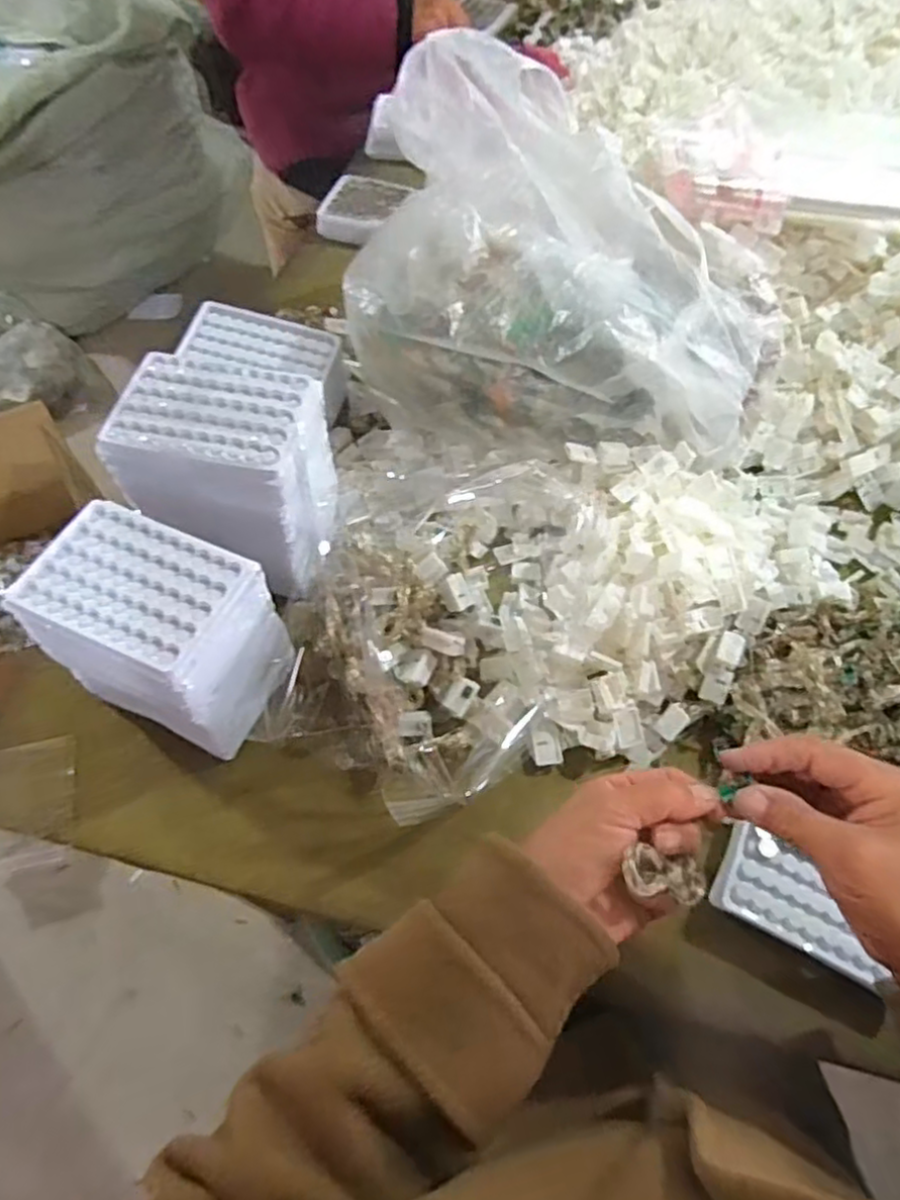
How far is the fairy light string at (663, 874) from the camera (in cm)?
34.7
